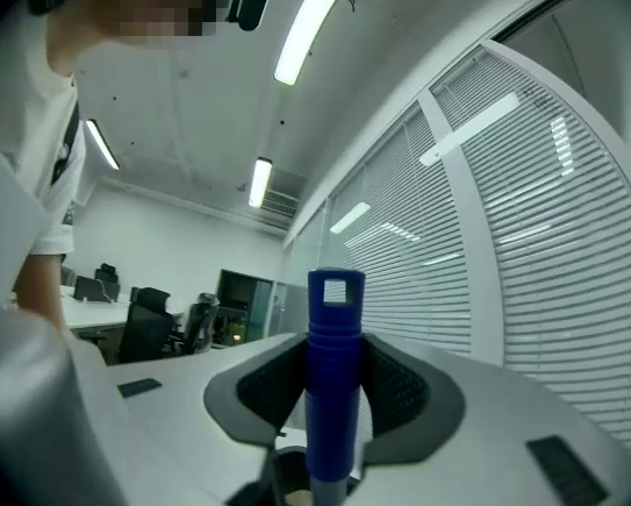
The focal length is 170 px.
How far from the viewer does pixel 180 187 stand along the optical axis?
3.53 m

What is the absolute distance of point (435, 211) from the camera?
569mm

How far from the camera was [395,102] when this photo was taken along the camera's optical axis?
935 mm

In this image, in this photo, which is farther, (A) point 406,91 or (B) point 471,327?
(A) point 406,91

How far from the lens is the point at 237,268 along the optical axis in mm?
3956

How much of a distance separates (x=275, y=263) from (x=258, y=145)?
8.652 feet

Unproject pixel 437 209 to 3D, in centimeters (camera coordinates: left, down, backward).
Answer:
(-46.1, -16.3, -56.0)

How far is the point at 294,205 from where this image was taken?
3.91 m

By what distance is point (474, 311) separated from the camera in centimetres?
35.7

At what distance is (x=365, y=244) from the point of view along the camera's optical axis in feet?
3.28

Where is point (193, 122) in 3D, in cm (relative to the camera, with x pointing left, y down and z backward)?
(209.1, -212.2, -221.7)

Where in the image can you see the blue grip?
[334,368]

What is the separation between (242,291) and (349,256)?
3634 mm

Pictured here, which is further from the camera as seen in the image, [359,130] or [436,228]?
[359,130]

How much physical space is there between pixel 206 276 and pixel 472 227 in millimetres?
4414

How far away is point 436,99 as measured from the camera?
60.3 centimetres

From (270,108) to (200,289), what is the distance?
372.9 centimetres

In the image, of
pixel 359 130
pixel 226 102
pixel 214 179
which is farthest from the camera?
pixel 214 179
